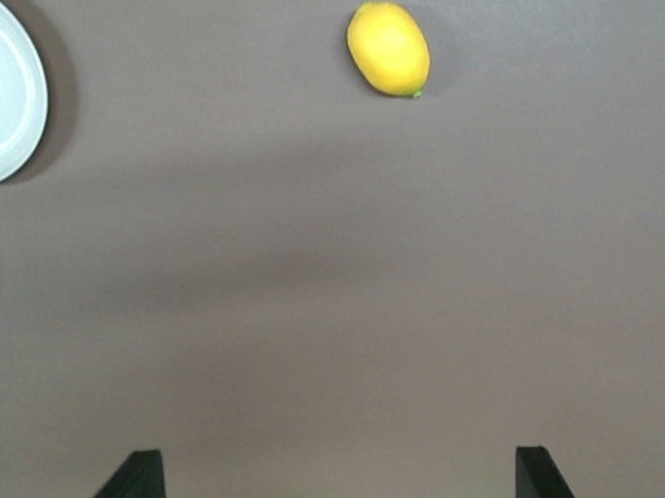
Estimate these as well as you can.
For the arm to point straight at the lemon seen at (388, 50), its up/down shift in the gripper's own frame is 17.9 centimeters up.
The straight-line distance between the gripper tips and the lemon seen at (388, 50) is 41.0 centimeters.
